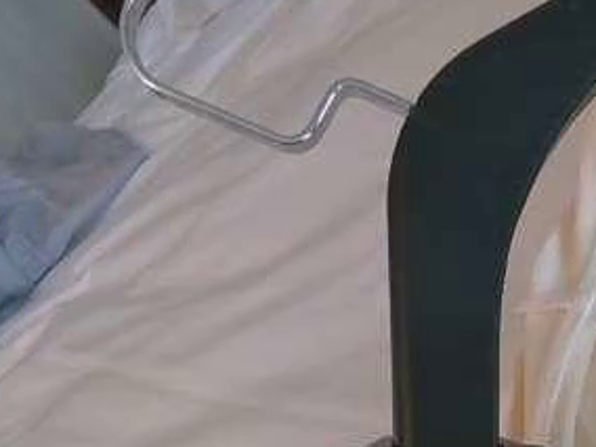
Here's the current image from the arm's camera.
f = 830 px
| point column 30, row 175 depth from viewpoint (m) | 0.955 |
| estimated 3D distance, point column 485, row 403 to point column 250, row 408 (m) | 0.244 |
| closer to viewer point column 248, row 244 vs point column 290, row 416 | point column 290, row 416 |
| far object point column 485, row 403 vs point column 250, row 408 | point column 250, row 408 |
